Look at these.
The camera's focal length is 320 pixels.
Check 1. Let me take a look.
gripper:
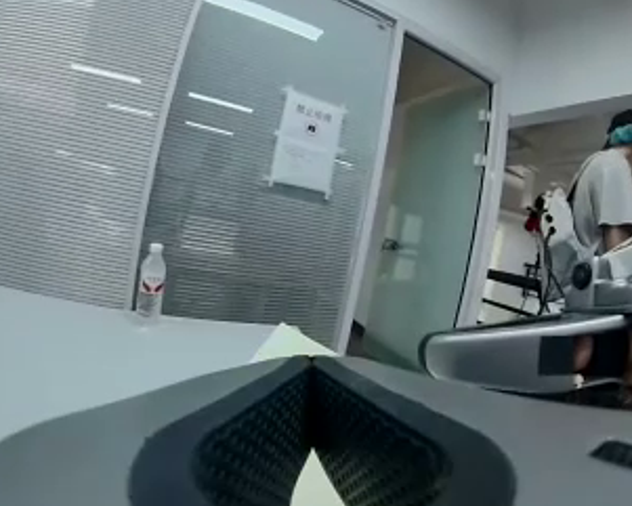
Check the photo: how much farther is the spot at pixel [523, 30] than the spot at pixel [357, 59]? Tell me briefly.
0.37 m farther.
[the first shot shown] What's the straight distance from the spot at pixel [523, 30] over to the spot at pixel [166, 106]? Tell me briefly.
2.63 m or so.
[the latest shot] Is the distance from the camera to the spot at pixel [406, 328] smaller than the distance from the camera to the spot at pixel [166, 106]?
No
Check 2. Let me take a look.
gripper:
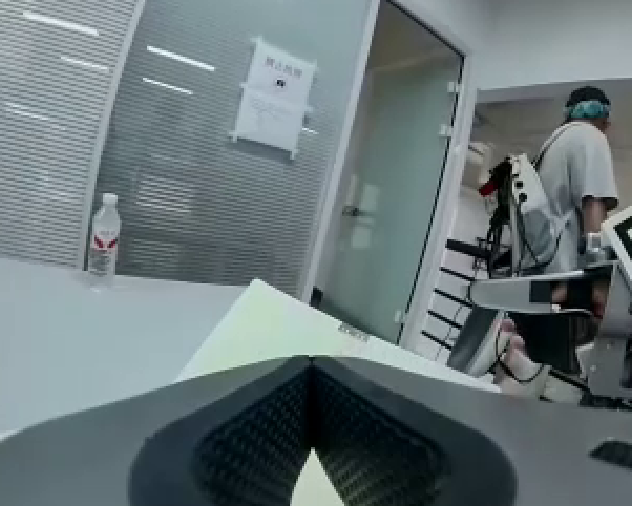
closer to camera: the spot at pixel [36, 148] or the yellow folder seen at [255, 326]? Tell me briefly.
The yellow folder seen at [255, 326] is nearer the lens.
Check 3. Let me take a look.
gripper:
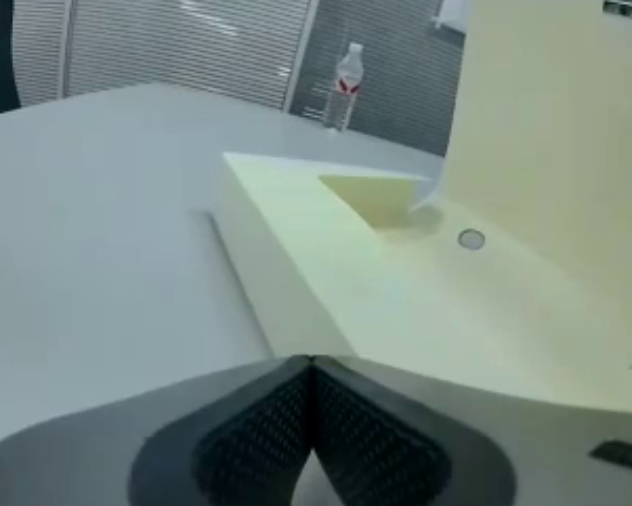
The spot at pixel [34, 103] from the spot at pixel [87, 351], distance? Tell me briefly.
Roughly 1.73 m in a straight line.
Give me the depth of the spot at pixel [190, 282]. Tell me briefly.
The camera is 0.19 m from the spot at pixel [190, 282].
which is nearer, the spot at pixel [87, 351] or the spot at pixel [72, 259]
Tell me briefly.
The spot at pixel [87, 351] is in front.
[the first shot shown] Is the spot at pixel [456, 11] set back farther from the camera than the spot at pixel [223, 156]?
Yes
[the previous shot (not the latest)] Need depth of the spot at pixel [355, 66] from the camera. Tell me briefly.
About 1.46 m from the camera.
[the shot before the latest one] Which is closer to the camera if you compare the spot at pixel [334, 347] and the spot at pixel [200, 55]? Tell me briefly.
That would be the spot at pixel [334, 347].
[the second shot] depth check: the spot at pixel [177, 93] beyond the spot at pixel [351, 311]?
No
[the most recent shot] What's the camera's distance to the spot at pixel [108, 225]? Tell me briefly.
About 0.21 m.
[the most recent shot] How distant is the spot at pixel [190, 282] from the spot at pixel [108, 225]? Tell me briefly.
That's roughly 0.09 m.
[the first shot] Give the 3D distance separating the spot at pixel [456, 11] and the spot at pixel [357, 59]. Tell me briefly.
Roughly 0.99 m.
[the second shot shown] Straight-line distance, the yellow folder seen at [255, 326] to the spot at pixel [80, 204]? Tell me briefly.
approx 1.09 m
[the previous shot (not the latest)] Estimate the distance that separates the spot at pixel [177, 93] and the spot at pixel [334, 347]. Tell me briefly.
Roughly 1.21 m.
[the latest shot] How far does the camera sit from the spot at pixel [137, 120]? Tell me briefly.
0.43 m.
